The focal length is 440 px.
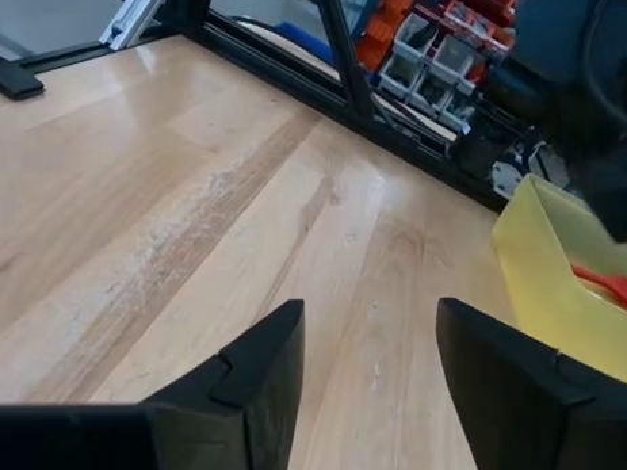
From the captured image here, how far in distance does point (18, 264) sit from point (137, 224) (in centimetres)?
6.6

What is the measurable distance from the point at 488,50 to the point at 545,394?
2135mm

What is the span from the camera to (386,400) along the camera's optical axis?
0.801ft

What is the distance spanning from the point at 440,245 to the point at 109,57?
13.43 inches

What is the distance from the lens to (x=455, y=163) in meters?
0.498

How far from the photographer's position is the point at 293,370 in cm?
8.7

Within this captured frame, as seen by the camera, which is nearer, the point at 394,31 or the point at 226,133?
the point at 226,133

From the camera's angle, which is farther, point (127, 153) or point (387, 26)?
point (387, 26)

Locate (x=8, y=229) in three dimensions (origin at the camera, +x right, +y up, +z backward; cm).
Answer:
(-15.4, 0.3, -22.5)

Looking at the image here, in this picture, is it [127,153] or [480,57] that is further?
[480,57]

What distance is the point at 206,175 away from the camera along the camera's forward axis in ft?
1.075

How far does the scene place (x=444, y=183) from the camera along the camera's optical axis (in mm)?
503

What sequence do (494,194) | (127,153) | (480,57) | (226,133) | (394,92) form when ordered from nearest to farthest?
(127,153)
(226,133)
(494,194)
(480,57)
(394,92)

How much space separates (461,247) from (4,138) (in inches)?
14.20

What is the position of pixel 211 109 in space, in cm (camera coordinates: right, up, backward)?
(-9.2, 11.5, -40.5)

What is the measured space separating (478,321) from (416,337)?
0.213 meters

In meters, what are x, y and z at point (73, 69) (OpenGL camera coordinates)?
(-0.191, 0.132, -0.357)

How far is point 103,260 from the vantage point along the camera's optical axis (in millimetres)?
235

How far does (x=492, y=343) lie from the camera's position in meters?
0.077

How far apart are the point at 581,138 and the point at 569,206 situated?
0.157 metres

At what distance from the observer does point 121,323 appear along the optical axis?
21.3 cm

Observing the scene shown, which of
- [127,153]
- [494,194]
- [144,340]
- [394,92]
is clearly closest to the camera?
[144,340]

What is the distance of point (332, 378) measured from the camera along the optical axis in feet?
0.787
